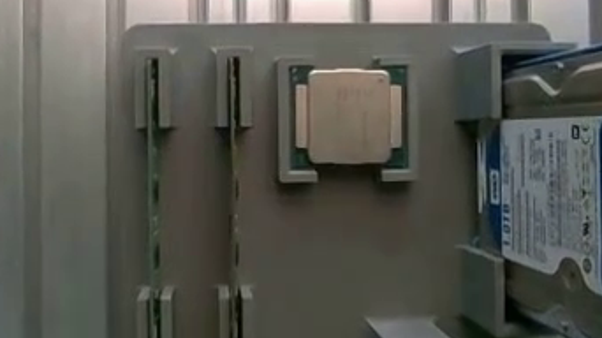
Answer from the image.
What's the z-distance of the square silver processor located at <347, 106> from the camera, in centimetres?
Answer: about 31.7 cm
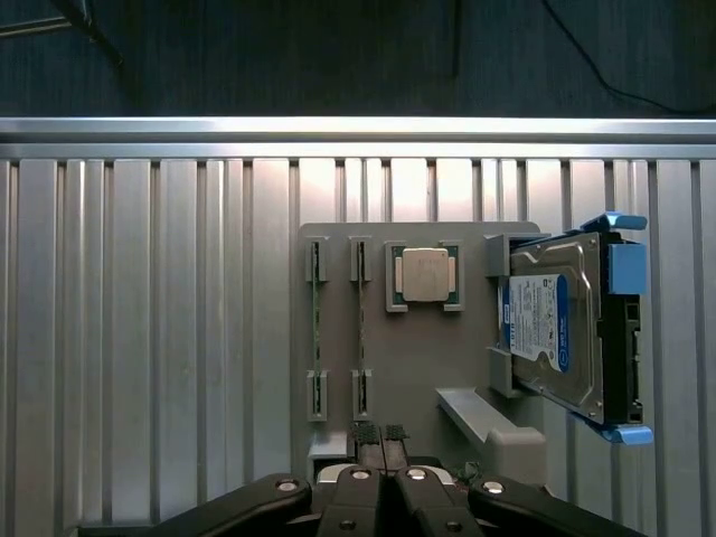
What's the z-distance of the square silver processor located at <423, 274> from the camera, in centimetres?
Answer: about 36.0 cm
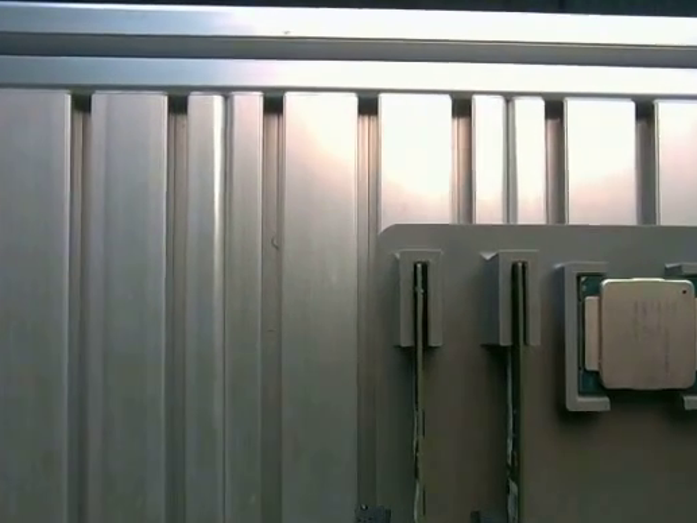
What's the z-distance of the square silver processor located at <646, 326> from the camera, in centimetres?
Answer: about 20.4 cm
